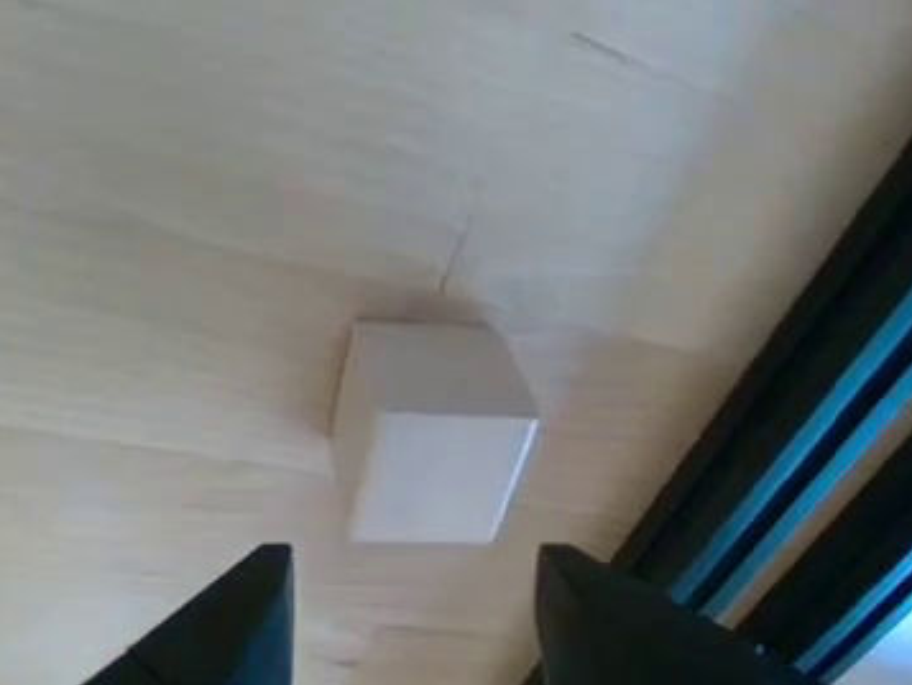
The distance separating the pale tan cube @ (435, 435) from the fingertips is 3.7 centimeters.
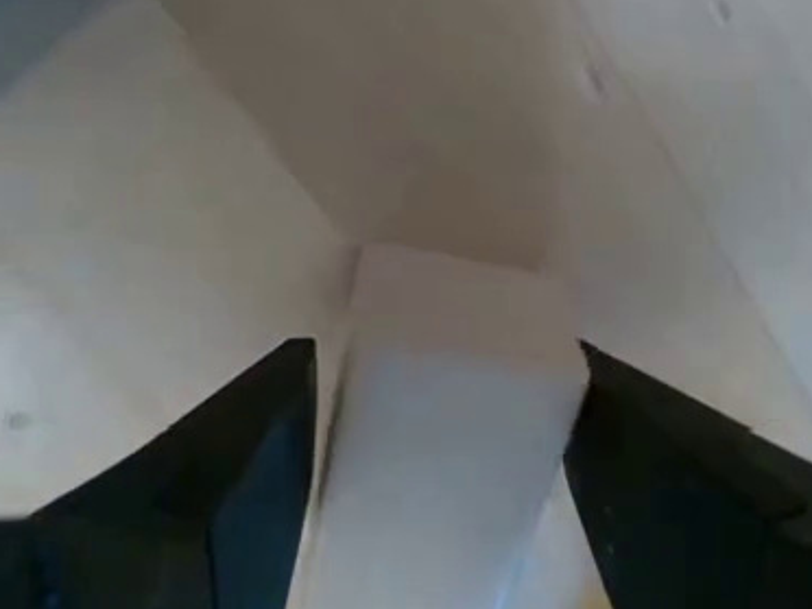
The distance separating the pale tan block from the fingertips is 2.1 centimeters.
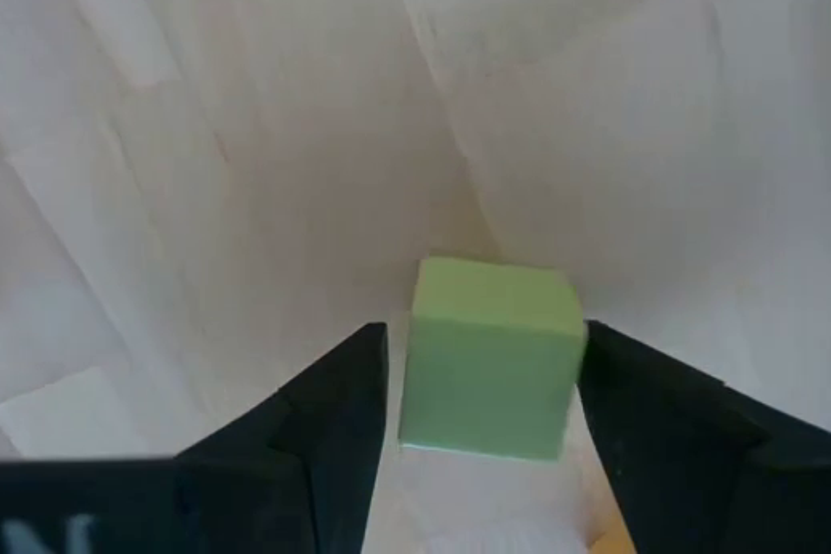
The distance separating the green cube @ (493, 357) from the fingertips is 1.6 centimeters.
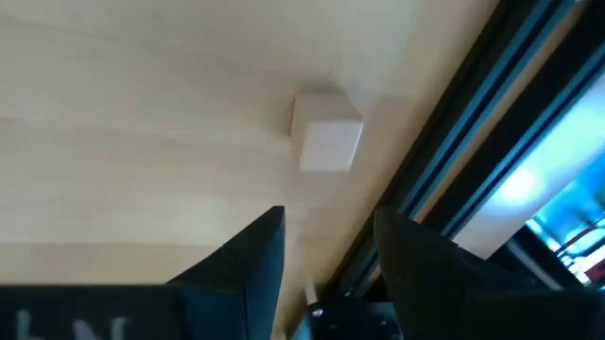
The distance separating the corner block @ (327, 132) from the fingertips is 5.2 centimeters.
